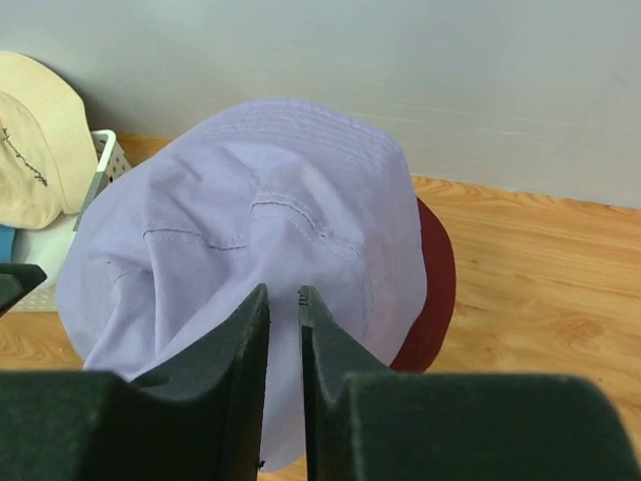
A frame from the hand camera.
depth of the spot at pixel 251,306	121 millimeters
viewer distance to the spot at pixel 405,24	367 millimeters
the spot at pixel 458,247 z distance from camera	470 millimeters
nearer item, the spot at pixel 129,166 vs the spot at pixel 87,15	the spot at pixel 87,15
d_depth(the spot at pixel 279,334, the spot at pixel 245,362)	63 millimeters
